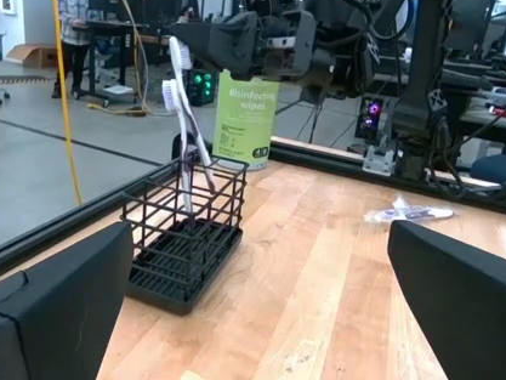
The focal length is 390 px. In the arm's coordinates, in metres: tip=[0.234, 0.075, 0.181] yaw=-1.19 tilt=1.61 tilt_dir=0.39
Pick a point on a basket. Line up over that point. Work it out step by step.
Basket: pixel (169, 278)
Spot straight below the gripper: below the picture
Offset right in the picture ≈ -0.047 m
Offset up in the picture ≈ 0.217 m
Picture right, in the arm's axes = (cos(yaw), sin(yaw)) = (cos(-1.19), sin(-1.19)) = (0.372, -0.928)
Picture up, in the arm's axes = (-sin(yaw), cos(yaw)) = (0.928, 0.372)
Move = offset right · picture right + offset up · picture up = -0.047 · (0.372, -0.928) + 0.217 · (0.928, 0.372) = (0.184, 0.124) m
Target = tip + move = (0.234, 0.075) + (0.184, 0.124) = (0.418, 0.199) m
Distance to move = √(0.184² + 0.124²) = 0.222 m
Lined up before the move (within 0.02 m)? 0.222 ≥ 0.02, so no
